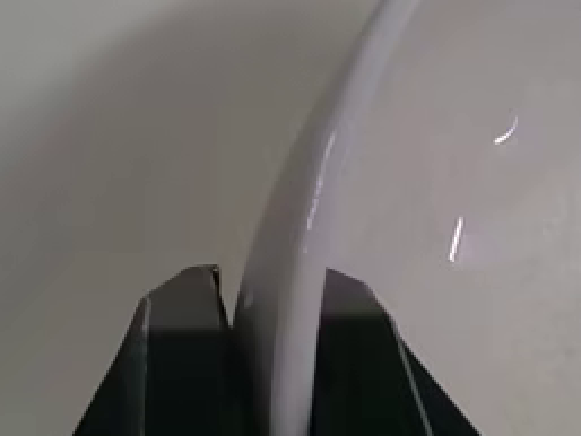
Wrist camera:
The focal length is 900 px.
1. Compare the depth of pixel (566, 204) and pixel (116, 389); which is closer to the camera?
pixel (116, 389)
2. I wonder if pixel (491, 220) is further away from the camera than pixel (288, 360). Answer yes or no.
yes
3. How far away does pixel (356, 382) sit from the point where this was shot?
~2.8 inches
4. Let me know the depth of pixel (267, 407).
~2.7 inches
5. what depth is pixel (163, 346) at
~2.8 inches
